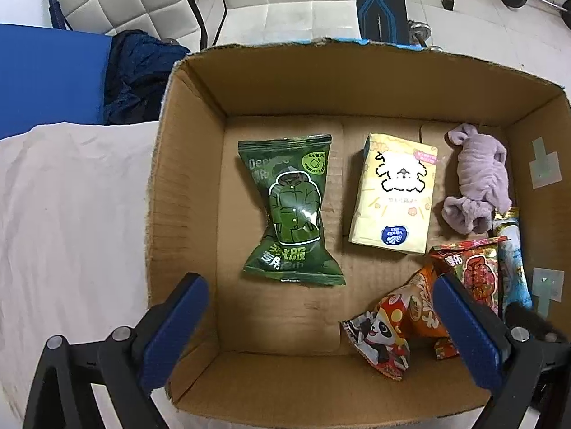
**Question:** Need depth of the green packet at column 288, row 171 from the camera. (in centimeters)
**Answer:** 22

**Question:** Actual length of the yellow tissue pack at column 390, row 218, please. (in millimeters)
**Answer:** 88

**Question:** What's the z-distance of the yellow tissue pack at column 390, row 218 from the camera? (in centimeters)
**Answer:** 21

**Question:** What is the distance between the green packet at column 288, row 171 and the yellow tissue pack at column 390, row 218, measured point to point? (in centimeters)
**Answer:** 9

